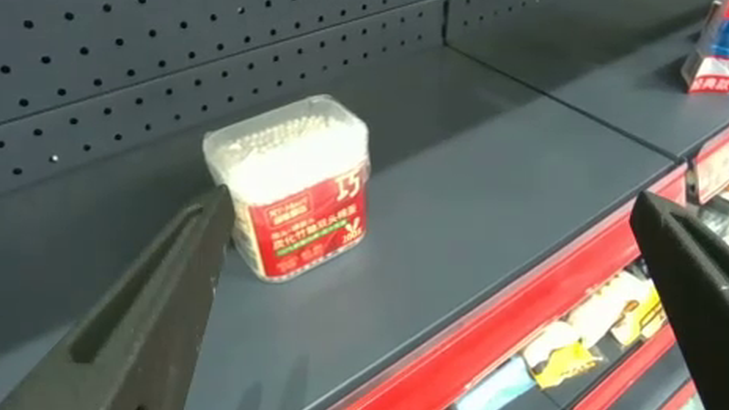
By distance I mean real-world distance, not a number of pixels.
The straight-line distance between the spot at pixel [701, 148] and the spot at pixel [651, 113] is 6cm.
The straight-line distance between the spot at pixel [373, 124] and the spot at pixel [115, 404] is 43cm.
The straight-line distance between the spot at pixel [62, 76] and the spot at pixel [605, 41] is 55cm.
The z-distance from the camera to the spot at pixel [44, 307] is 35cm.
